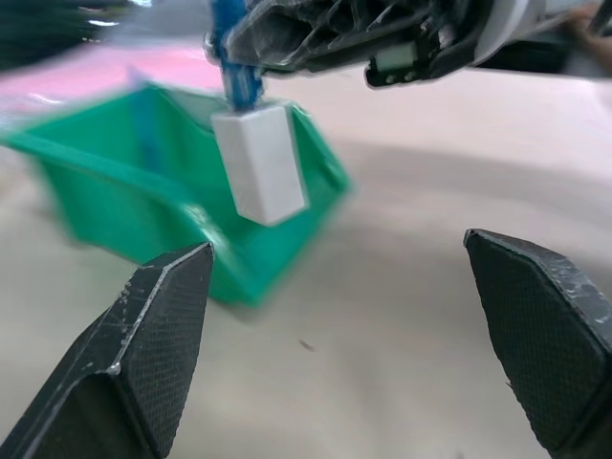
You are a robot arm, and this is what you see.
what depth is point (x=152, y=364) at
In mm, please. 64 mm
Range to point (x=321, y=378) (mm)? 166 mm
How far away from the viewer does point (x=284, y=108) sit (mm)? 157 mm
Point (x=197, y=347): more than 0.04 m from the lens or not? yes
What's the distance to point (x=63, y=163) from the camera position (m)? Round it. 0.20 m
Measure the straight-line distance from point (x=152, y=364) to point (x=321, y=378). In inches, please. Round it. 5 in
